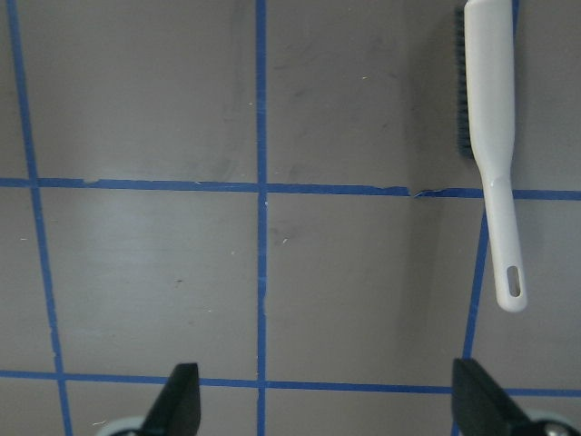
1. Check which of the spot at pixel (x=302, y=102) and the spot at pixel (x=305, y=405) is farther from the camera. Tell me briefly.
The spot at pixel (x=305, y=405) is deeper.
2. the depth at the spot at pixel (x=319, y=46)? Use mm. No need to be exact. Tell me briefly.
It's about 405 mm away.
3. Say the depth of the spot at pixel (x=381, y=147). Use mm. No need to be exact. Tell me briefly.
The spot at pixel (x=381, y=147) sits about 429 mm away.
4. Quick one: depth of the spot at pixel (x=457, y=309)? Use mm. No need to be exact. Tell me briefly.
I'd estimate 472 mm.
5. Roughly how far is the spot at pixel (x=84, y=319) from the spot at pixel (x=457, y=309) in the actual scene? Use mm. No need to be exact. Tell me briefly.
It comes to 427 mm.
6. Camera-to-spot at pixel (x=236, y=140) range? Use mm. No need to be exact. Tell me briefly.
I'd estimate 431 mm.
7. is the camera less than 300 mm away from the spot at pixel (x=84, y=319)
no
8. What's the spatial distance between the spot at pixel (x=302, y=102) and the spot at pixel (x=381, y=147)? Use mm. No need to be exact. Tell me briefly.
That's roughly 92 mm.
